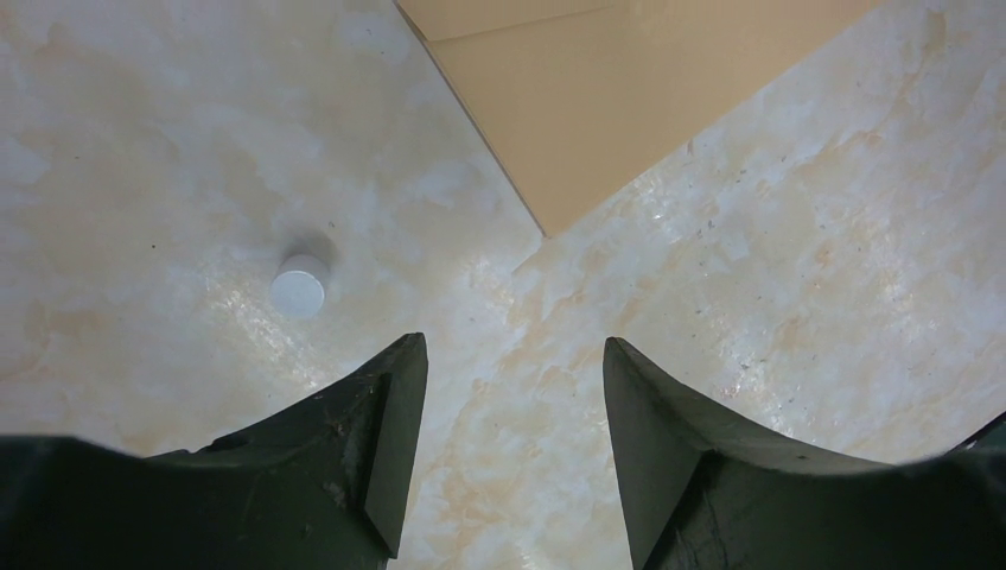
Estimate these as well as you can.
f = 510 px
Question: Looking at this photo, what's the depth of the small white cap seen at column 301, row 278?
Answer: Approx. 18.9 centimeters

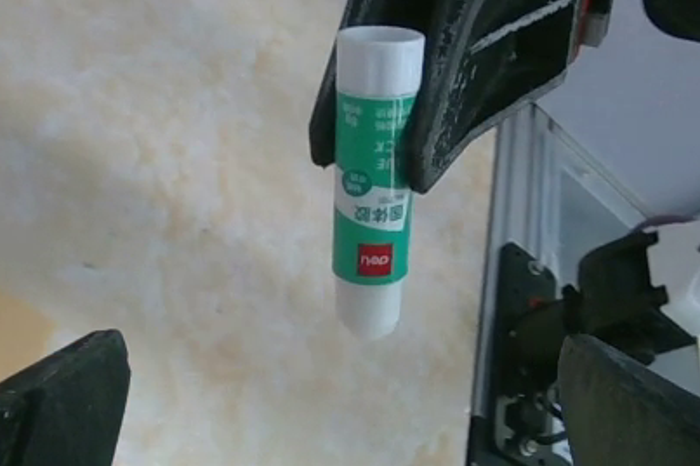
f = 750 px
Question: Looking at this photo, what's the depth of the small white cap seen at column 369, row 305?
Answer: Approx. 19.1 centimeters

